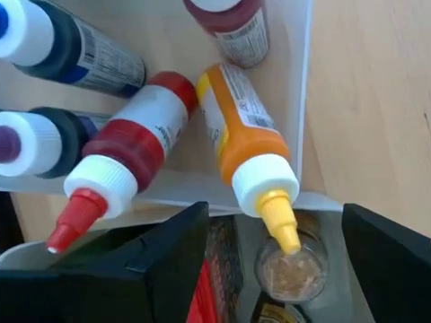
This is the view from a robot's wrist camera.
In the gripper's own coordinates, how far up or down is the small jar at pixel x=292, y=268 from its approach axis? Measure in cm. About 4.3 cm down.
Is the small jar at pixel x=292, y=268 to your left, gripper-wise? nope
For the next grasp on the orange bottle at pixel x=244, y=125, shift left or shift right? Going by the photo, left.
